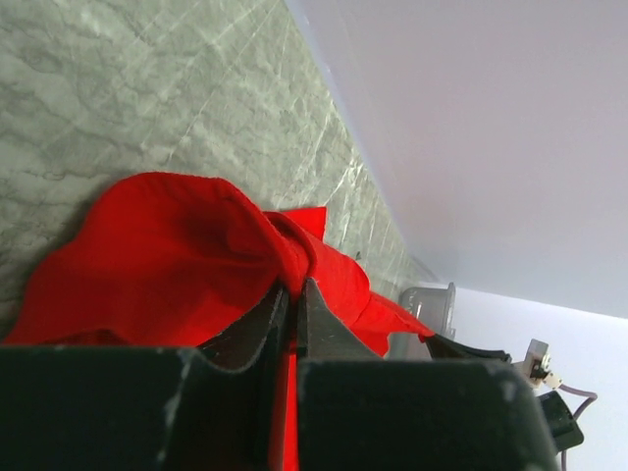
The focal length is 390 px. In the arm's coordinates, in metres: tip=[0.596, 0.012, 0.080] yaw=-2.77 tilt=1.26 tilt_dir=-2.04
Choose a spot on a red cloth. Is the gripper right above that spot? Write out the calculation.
Red cloth: at (173, 254)
Spot straight below the gripper: (242, 275)
Gap right in the picture ≈ -0.013 m
Gap up in the picture ≈ 0.009 m
Picture right, in the arm's axes = (cos(yaw), sin(yaw)) = (cos(-2.77), sin(-2.77)) = (-0.932, -0.363)
Picture up, in the arm's axes = (-sin(yaw), cos(yaw)) = (0.363, -0.932)
Move = gap right × picture right + gap up × picture up = -0.013 × (-0.932, -0.363) + 0.009 × (0.363, -0.932) = (0.015, -0.004) m
Goal = tip + move = (0.596, 0.012) + (0.015, -0.004) = (0.611, 0.008) m
Distance to move = √(0.015² + (-0.004)²) = 0.016 m
Lined up (within 0.02 m)? 0.016 < 0.02, so yes
